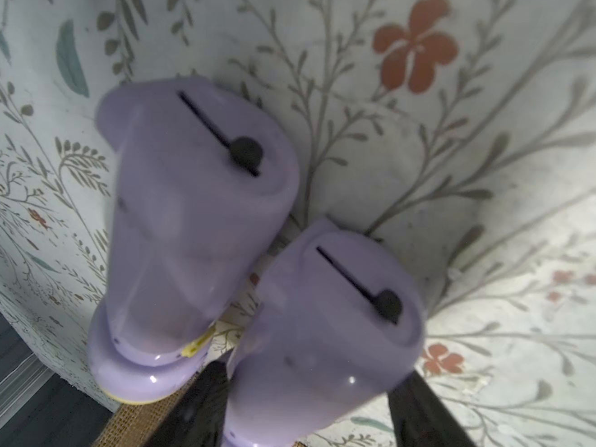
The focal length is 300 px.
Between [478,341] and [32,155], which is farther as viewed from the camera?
[32,155]

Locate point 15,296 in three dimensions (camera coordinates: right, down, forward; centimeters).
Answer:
(-30.6, 7.3, 35.1)

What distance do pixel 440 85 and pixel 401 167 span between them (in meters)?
0.02

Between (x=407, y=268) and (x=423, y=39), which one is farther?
(x=407, y=268)

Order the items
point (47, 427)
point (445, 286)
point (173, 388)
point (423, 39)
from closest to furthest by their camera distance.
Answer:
point (423, 39) < point (445, 286) < point (173, 388) < point (47, 427)

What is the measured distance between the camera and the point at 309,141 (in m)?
0.07

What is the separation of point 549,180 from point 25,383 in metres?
0.92

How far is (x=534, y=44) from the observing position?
0.04m

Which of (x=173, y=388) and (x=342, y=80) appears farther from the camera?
(x=173, y=388)

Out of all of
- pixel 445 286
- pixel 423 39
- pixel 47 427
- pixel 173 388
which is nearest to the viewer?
pixel 423 39

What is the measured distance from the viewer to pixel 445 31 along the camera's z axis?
0.159 ft

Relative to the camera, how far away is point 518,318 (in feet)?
0.25

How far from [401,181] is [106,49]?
0.09 metres

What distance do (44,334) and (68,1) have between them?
474 mm

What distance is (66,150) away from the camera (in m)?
0.12

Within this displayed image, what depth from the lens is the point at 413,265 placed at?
3.21 inches

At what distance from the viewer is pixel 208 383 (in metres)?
0.09

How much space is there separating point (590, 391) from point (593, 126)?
0.07m

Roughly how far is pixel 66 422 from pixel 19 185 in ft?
2.37

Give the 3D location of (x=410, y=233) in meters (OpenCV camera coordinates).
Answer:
(0.028, 0.002, 0.075)

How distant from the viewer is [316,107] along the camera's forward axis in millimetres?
67

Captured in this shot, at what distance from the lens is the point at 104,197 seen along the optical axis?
5.28 inches

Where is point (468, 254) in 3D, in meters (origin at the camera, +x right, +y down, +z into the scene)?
(0.041, 0.007, 0.072)
